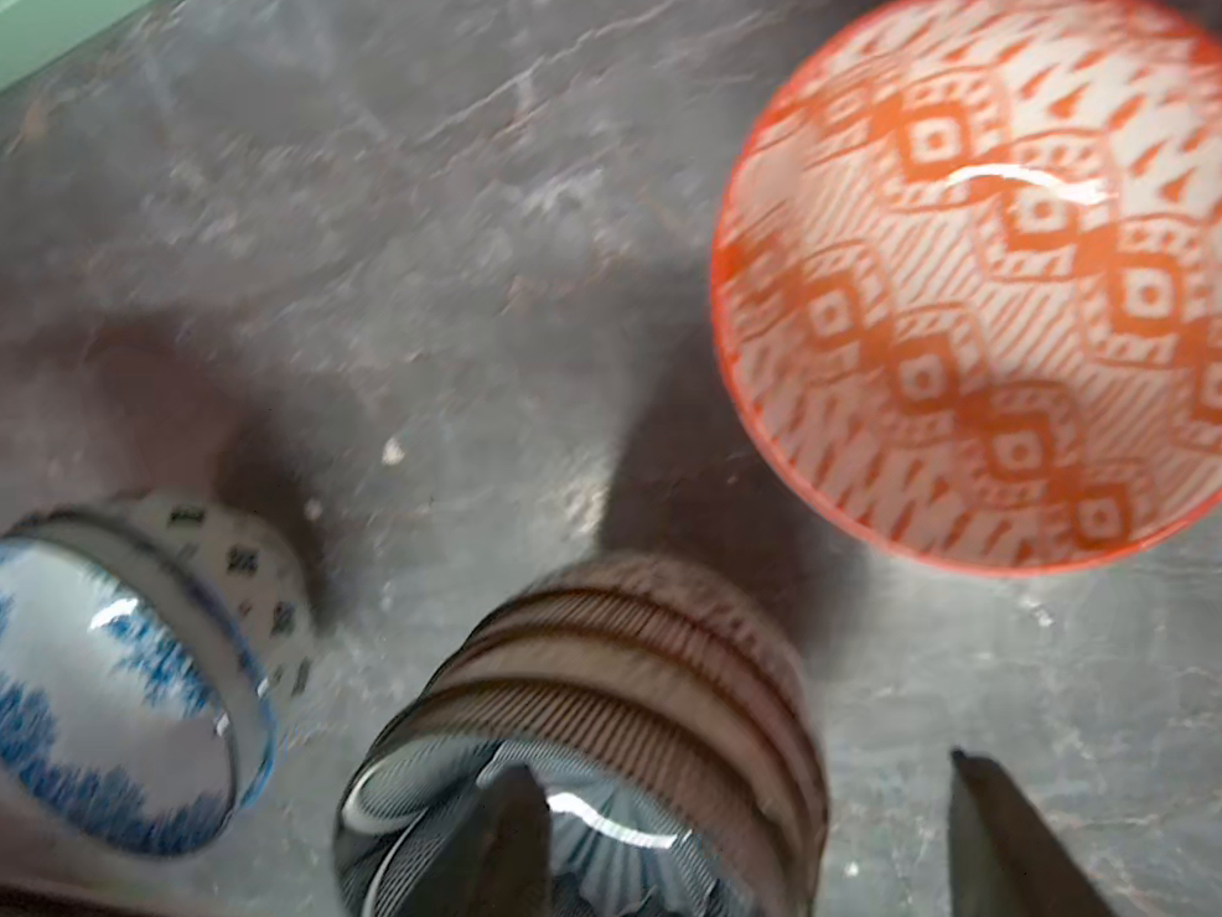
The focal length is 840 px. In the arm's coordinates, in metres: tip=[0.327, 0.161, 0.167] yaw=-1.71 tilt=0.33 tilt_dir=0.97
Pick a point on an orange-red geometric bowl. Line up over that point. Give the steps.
Orange-red geometric bowl: pixel (1014, 272)
Spot straight below the gripper: (893, 380)
Gap right in the picture: about 0.028 m
Gap up in the picture: about 0.026 m
Picture right, in the arm's axes = (cos(yaw), sin(yaw)) = (cos(-1.71), sin(-1.71)) = (-0.139, -0.990)
Picture up, in the arm's axes = (-sin(yaw), cos(yaw)) = (0.990, -0.139)
Move = gap right * picture right + gap up * picture up = 0.028 * (-0.139, -0.990) + 0.026 * (0.990, -0.139) = (0.022, -0.031) m
Goal = tip + move = (0.327, 0.161) + (0.022, -0.031) = (0.349, 0.130) m
Length of the move = sqrt(0.022^2 + (-0.031)^2) = 0.038 m
Lined up already (within 0.02 m)? 0.038 >= 0.02, so no
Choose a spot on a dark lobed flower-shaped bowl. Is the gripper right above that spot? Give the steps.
Dark lobed flower-shaped bowl: pixel (594, 848)
Spot straight below the gripper: (893, 380)
Gap right in the picture: about -0.071 m
Gap up in the picture: about -0.127 m
Picture right, in the arm's axes = (cos(yaw), sin(yaw)) = (cos(-1.71), sin(-1.71)) = (-0.139, -0.990)
Picture up, in the arm's axes = (-sin(yaw), cos(yaw)) = (0.990, -0.139)
Move = gap right * picture right + gap up * picture up = -0.071 * (-0.139, -0.990) + (-0.127) * (0.990, -0.139) = (-0.116, 0.088) m
Goal = tip + move = (0.327, 0.161) + (-0.116, 0.088) = (0.211, 0.249) m
Length of the move = sqrt((-0.116)^2 + 0.088^2) = 0.146 m
Lined up (within 0.02 m)? 0.146 >= 0.02, so no
